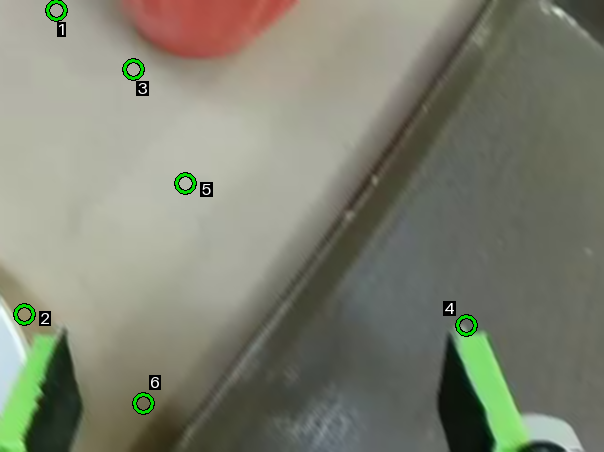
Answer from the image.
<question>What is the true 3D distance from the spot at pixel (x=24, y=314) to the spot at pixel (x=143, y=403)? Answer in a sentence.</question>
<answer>It comes to 5.5 cm.</answer>
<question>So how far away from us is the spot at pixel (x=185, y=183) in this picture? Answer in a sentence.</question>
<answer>I'd say 24.7 cm.</answer>
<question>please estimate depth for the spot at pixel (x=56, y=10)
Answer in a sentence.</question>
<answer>That's 24.1 cm.</answer>
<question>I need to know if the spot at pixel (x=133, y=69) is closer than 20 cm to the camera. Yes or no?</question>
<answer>no</answer>
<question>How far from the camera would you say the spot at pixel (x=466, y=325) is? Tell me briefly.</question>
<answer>Estimated at 26.2 cm.</answer>
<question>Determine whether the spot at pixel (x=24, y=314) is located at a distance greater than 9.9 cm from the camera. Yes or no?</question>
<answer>yes</answer>
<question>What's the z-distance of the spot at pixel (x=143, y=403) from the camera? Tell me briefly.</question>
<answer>Roughly 23.8 cm from the viewpoint.</answer>
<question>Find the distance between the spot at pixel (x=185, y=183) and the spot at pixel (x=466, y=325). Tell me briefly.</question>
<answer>approx 12.4 cm</answer>
